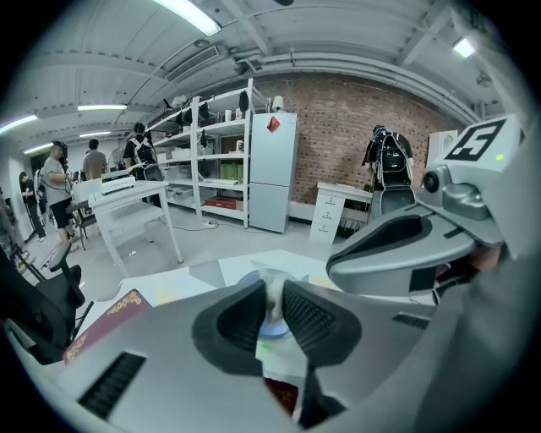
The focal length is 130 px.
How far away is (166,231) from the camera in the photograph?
5.152ft

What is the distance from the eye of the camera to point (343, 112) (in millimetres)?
1394

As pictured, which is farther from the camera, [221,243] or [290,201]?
[290,201]

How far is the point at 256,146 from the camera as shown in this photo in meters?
1.41

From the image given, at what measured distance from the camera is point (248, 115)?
1.25 m

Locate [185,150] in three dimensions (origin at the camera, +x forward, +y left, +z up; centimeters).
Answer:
(176.3, 143.5, 112.4)

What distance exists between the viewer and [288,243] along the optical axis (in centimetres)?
162.2

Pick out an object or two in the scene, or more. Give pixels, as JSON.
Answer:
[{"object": "blue cup", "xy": [272, 327]}]

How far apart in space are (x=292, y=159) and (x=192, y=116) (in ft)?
5.57

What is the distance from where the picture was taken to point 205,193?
2.27 m

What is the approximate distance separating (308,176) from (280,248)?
120.9cm

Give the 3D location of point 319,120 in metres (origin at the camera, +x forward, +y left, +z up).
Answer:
(1.551, -0.719, 1.440)

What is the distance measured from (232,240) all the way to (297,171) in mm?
1429

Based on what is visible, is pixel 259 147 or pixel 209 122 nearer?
pixel 259 147

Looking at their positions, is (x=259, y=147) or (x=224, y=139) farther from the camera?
(x=224, y=139)

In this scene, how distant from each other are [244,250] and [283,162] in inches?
43.47

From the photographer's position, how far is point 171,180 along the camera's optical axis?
215.6 centimetres

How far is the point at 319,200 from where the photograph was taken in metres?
1.50
